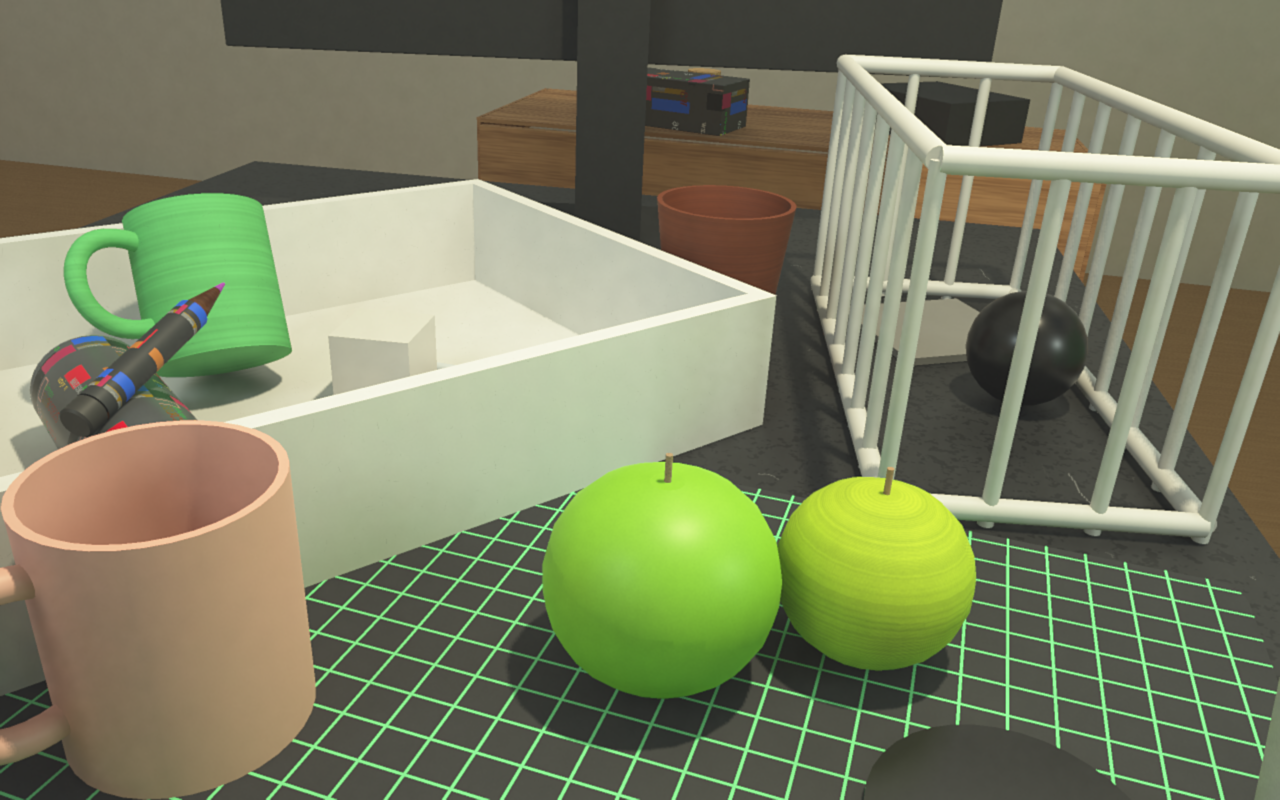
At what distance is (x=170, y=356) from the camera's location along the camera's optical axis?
439mm

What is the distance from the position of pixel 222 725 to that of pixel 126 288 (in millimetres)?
380

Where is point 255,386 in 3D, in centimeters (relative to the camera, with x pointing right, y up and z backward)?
(-21.6, 0.8, -56.4)

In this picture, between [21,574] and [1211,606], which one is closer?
[21,574]

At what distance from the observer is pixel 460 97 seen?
402.5 centimetres

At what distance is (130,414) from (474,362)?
0.141 metres

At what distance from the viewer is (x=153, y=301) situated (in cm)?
51.6

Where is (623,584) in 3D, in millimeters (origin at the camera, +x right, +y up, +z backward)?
(-5, -58, -315)

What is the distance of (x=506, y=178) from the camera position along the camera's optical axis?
1.351 m

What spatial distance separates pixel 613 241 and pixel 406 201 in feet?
0.566

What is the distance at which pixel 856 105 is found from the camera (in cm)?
61.8

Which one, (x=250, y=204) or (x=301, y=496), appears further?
(x=250, y=204)

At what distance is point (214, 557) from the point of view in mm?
281

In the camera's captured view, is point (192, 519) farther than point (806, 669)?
No

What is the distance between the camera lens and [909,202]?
1.486 feet

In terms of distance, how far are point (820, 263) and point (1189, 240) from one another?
29.4 cm

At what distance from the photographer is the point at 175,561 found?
0.898 feet
